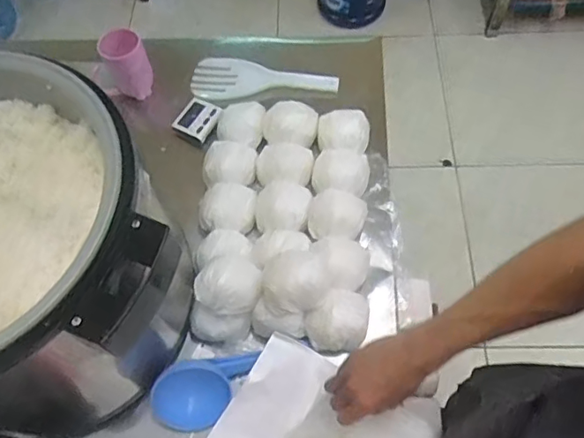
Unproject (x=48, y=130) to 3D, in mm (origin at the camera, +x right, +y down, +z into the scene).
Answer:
(-277, -101, 618)

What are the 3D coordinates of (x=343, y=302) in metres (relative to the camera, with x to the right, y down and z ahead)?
(0.069, 0.111, 0.724)

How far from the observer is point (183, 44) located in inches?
39.56

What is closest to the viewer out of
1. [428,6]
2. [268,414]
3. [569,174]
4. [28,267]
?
[28,267]

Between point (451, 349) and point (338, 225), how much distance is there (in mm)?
280

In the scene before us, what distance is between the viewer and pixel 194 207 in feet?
2.90

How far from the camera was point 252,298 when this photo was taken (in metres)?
0.70

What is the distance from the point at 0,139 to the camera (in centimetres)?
62.2

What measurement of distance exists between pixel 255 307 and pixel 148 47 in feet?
1.75

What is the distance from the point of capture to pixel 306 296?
2.277 feet

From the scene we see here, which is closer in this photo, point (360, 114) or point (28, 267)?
point (28, 267)

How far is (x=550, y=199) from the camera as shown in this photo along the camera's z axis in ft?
5.46

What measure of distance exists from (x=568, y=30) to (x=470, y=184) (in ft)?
2.44

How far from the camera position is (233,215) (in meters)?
0.81

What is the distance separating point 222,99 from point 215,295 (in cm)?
40.0

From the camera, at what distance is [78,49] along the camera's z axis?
93.5 centimetres

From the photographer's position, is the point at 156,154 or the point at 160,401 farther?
the point at 156,154

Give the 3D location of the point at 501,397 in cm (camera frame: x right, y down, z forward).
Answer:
(21.0, 17.9, 54.7)

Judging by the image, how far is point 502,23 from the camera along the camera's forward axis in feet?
6.37

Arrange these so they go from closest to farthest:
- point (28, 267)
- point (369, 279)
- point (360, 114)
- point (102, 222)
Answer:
point (102, 222) → point (28, 267) → point (369, 279) → point (360, 114)

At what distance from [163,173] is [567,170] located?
1284mm

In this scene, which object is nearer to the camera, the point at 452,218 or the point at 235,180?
the point at 235,180

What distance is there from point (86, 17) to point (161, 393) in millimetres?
2053
